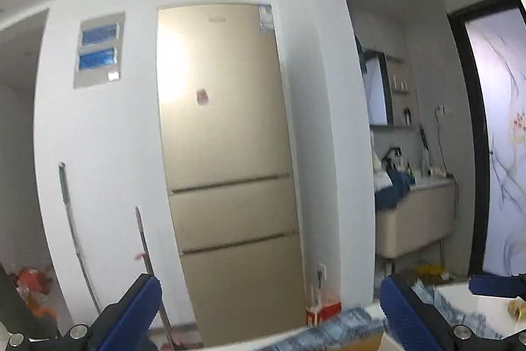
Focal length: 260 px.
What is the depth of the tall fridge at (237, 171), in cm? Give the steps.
Physical size ≈ 51.1 cm
Edges: (166, 179), (291, 165)
Size in pixels = √((291 - 166)² + (179 - 165)²) = 126 px
Depth = focal length × physical size / size in pixels = 260 × 51.1 / 126 = 105.4 cm
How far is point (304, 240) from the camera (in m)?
1.73
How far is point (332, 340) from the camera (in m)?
0.38
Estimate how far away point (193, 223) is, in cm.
100.3
